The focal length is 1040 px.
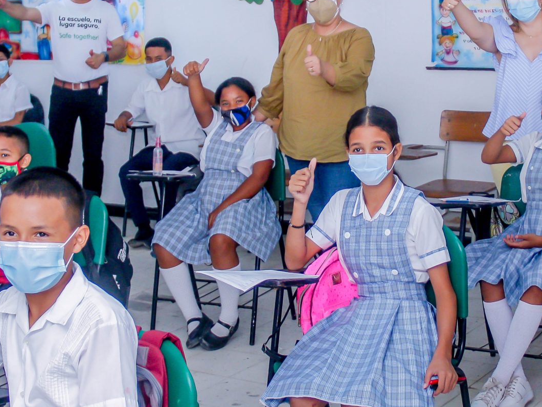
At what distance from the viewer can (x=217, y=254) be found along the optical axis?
455 cm

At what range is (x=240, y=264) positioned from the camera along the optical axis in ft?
18.4

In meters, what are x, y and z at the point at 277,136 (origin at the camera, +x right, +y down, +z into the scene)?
(0.04, -0.33, 5.20)

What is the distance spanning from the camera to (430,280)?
2.98 meters

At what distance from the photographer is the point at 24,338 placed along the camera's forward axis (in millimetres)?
2076

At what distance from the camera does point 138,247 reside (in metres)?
6.44

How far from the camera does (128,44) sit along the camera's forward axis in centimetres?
714

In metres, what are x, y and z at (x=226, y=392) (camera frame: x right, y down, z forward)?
(-0.17, 0.73, 4.07)

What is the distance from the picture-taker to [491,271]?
3796 mm

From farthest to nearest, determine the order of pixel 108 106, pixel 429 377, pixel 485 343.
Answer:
pixel 108 106, pixel 485 343, pixel 429 377

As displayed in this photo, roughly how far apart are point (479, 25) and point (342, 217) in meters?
1.72

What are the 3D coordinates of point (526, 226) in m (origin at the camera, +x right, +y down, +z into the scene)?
(0.96, 0.09, 3.88)

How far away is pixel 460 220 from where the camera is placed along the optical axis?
5.35 m

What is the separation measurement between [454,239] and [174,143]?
3424 millimetres

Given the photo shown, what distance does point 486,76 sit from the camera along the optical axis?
5796 mm

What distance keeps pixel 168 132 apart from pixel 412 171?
1.47 meters

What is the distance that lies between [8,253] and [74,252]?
0.43ft

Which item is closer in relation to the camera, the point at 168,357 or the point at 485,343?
the point at 168,357

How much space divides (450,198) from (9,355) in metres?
2.05

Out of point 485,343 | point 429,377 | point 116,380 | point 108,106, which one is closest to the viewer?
point 116,380

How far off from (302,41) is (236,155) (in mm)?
596

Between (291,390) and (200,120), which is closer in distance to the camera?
(291,390)

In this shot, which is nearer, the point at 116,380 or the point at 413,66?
the point at 116,380
